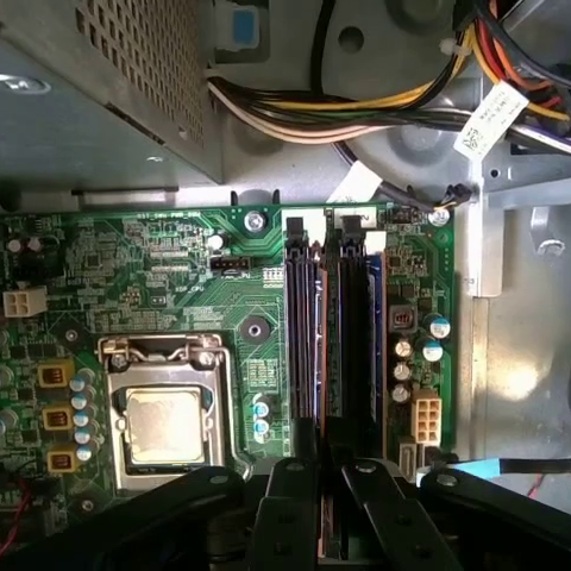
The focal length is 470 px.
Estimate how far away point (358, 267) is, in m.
0.172
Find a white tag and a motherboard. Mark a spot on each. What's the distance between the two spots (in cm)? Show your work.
White tag: at (503, 104), depth ≈ 15.1 cm
Motherboard: at (94, 356), depth ≈ 19.3 cm
Offset across the image ≈ 17.3 cm
Depth offset = 19.3 - 15.1 = 4.2 cm
Straight-line distance = √(offset across the image² + depth offset²) = √(17.3² + 4.2²) = 17.8 cm
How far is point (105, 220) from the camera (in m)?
0.186
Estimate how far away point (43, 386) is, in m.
0.186
